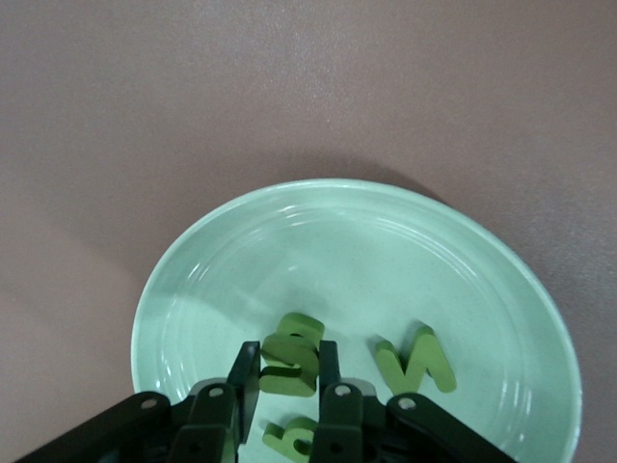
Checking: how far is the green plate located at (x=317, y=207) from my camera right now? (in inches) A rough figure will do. Roughly 6 inches.
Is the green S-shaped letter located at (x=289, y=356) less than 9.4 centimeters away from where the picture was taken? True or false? False.
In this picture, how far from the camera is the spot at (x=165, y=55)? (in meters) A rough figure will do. Roughly 0.17 meters.
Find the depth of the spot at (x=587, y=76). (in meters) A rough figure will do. Roughly 0.14 meters.
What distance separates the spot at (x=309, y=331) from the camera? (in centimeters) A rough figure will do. Roughly 18 centimeters.
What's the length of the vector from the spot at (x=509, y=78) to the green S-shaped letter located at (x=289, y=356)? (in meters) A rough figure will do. Roughly 0.14 meters.
